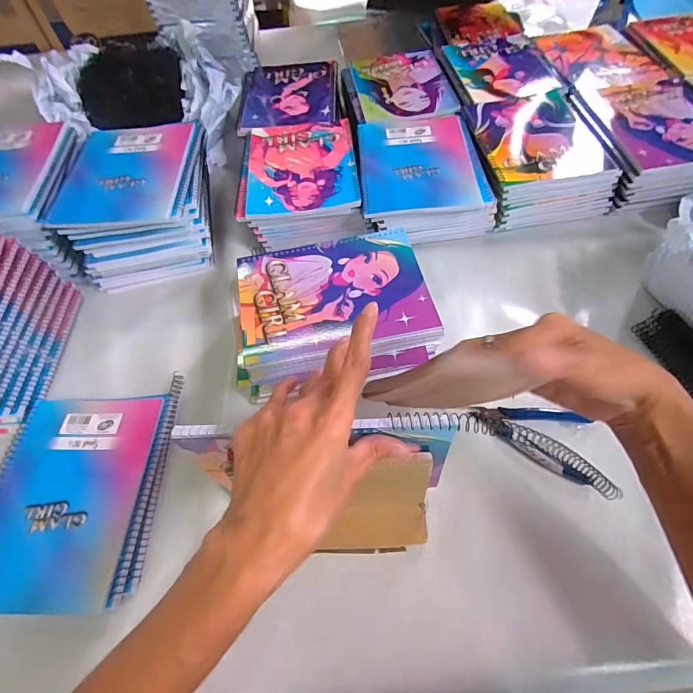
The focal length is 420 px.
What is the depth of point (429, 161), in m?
0.572
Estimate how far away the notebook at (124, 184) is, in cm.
54.9
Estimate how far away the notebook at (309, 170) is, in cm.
58.7
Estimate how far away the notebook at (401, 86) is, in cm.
69.4
